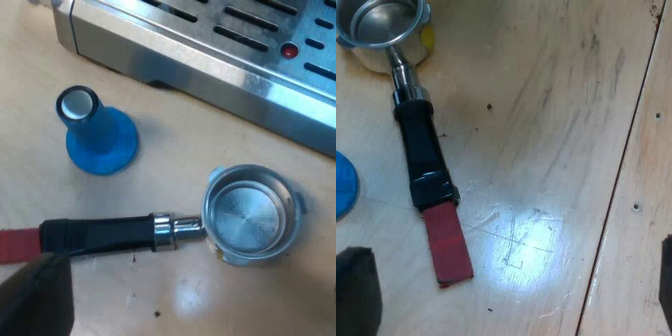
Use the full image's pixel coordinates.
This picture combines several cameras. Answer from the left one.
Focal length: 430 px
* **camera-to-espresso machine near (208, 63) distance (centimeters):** 26.3
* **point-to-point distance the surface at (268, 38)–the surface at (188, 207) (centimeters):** 12.1
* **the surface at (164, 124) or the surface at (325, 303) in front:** surface at (325, 303)
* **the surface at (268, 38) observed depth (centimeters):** 26.1
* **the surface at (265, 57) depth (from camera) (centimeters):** 25.8
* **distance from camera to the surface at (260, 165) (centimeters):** 29.7
